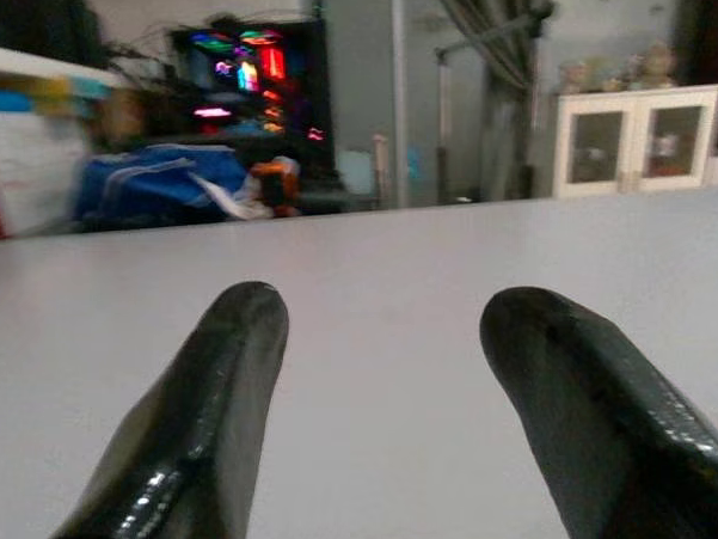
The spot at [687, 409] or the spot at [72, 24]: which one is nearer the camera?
the spot at [687, 409]

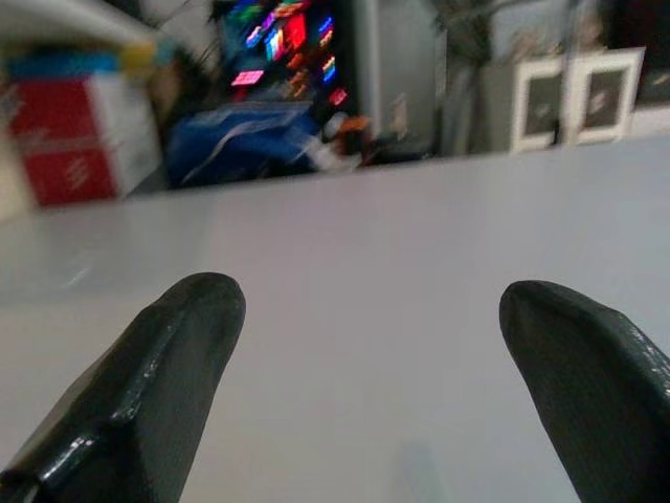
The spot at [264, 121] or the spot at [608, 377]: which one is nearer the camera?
the spot at [608, 377]

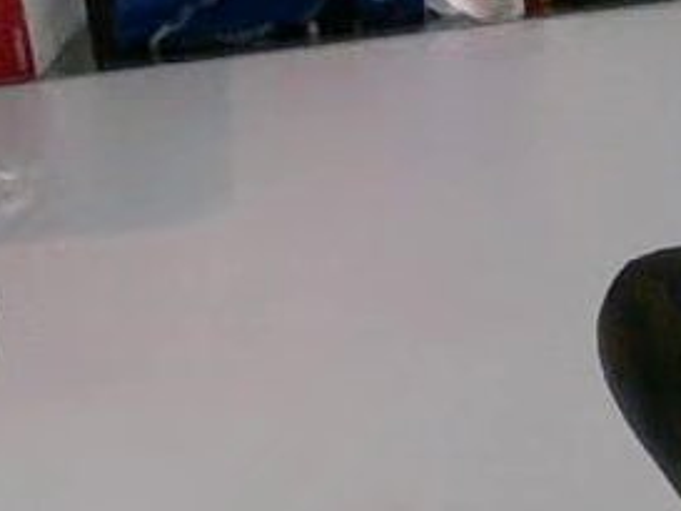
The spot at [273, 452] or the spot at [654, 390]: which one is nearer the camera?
the spot at [654, 390]

